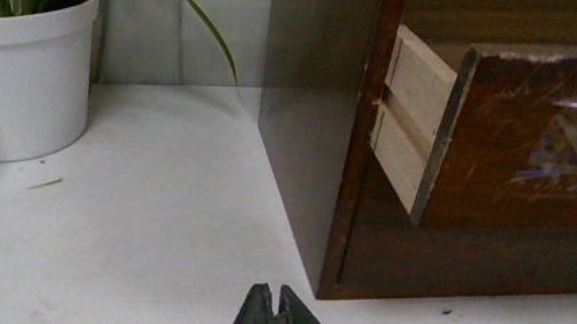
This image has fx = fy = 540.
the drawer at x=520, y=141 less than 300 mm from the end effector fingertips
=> yes
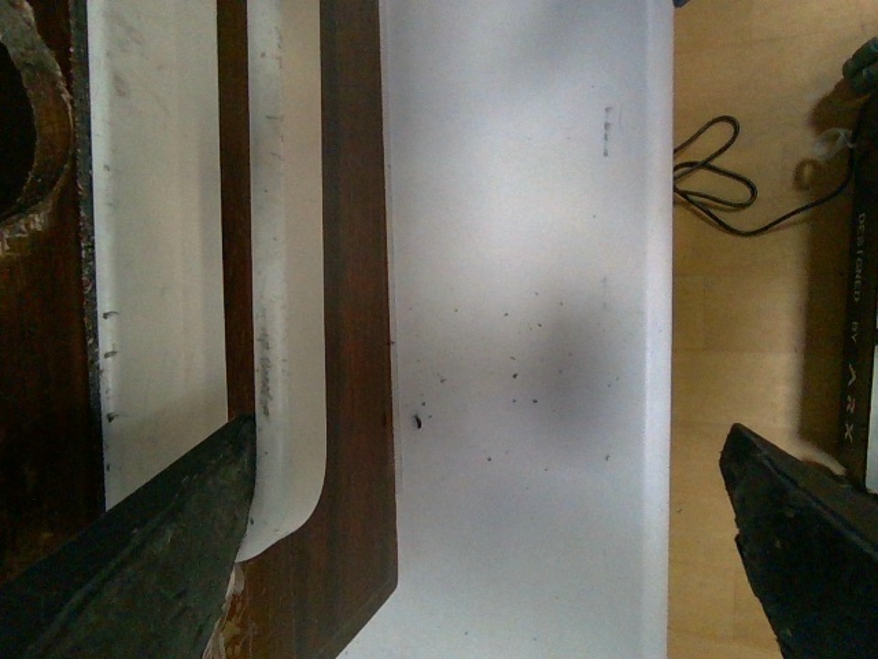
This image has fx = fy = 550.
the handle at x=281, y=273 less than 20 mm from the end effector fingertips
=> no
